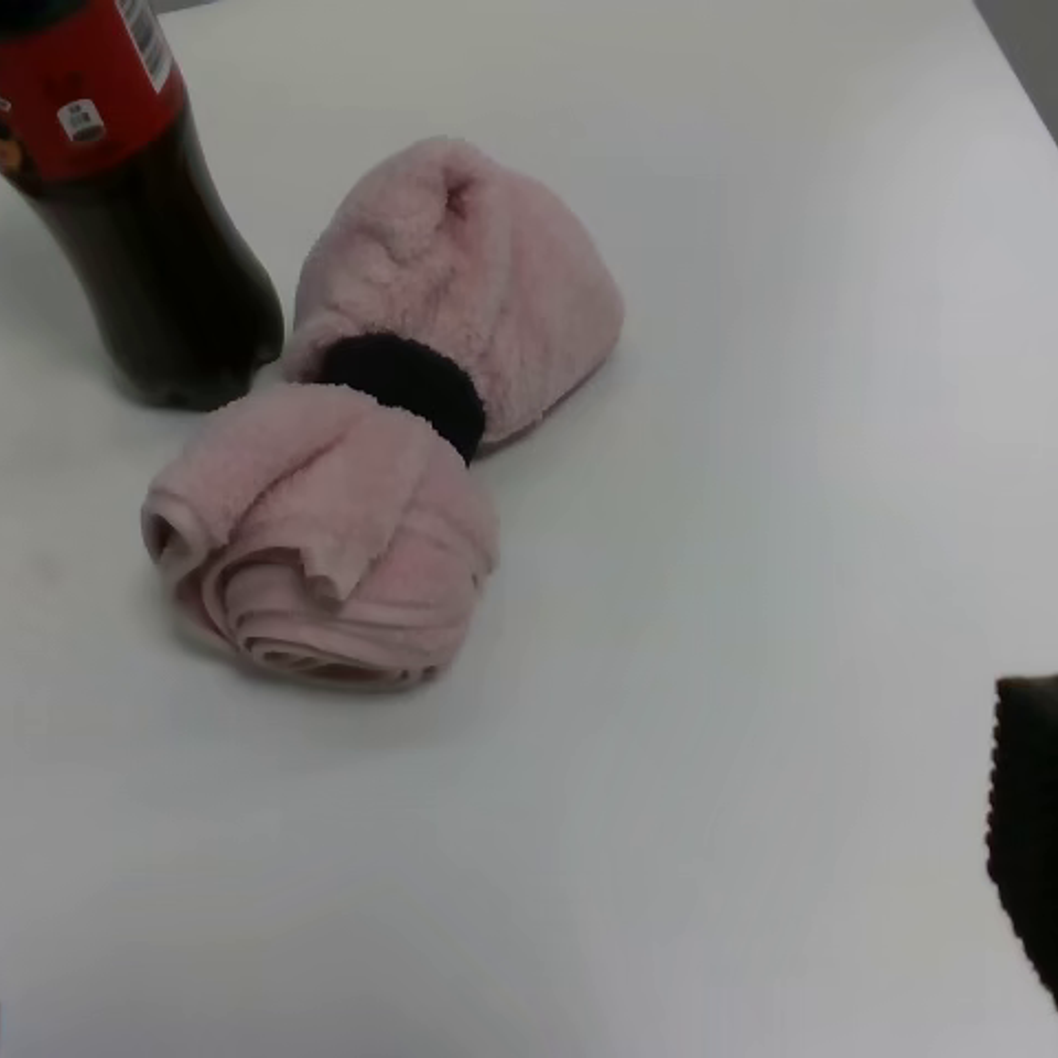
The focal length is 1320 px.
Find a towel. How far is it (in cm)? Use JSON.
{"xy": [369, 430], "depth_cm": 34.4}
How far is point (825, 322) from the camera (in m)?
0.45
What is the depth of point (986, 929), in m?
0.32
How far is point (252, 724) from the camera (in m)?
0.38
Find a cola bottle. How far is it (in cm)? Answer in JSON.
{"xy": [126, 199], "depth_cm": 35.4}
